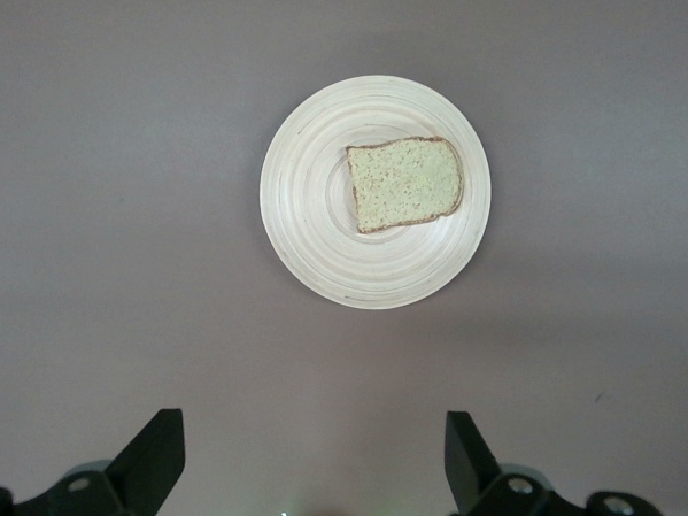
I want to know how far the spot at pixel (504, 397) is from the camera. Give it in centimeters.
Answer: It's 65.6 cm away.
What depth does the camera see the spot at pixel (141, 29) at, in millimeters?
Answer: Roughly 612 mm from the viewpoint.
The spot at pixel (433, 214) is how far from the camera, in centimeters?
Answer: It's 59.3 cm away.
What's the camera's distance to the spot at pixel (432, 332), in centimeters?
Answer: Roughly 65.3 cm.
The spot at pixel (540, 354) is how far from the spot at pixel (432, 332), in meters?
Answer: That's roughly 0.160 m.
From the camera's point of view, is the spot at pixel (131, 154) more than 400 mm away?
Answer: yes
